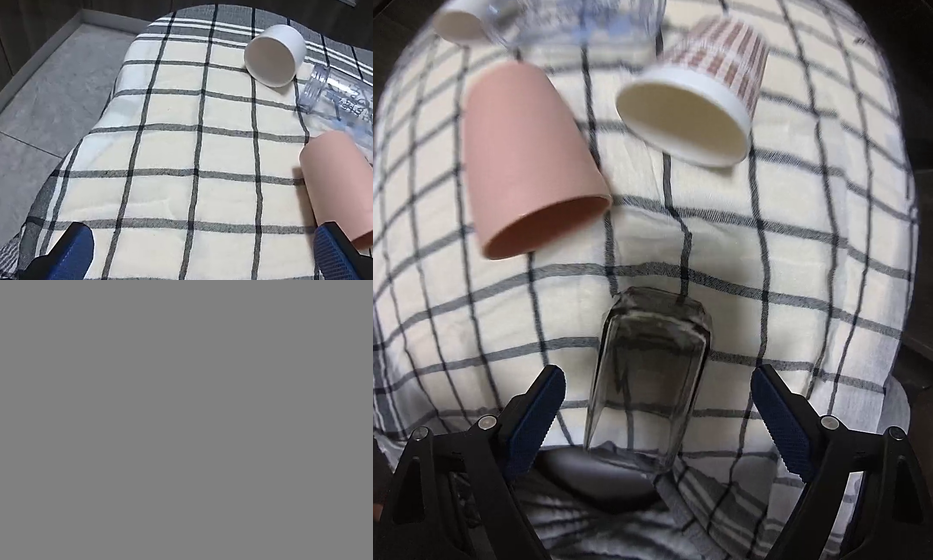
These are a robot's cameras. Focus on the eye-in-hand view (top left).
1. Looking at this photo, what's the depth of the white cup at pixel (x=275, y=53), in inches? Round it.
I'd say 13 in.
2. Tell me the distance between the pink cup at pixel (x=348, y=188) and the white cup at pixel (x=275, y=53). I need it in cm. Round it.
The distance is about 19 cm.
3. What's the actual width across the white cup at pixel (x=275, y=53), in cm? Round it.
Close to 7 cm.
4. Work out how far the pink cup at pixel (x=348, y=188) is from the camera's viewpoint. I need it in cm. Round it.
It's 23 cm away.
